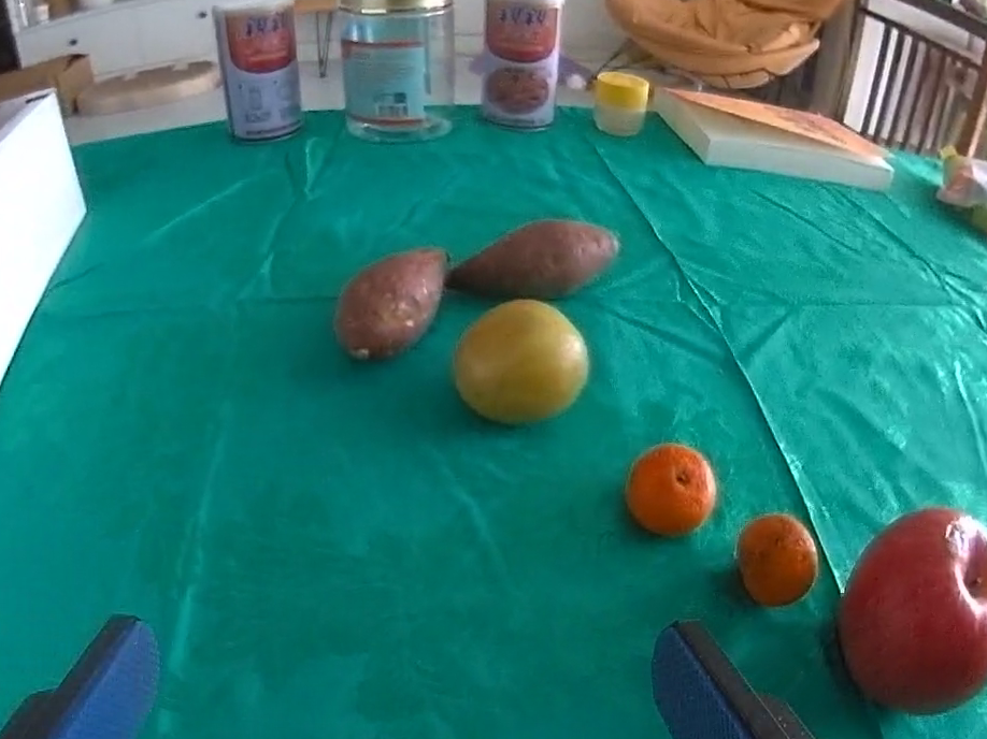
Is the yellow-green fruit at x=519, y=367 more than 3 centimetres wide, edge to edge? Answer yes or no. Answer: Yes.
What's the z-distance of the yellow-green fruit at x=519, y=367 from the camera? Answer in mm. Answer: It's 244 millimetres away.
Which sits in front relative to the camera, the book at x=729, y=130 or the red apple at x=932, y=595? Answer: Should be the red apple.
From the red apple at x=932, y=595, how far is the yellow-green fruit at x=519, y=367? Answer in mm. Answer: roughly 166 millimetres
